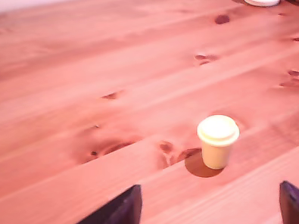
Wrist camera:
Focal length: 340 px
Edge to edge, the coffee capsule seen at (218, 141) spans 2.8 centimetres.
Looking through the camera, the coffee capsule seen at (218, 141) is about 29.2 centimetres away.
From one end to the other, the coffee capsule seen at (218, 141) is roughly 5.1 centimetres.
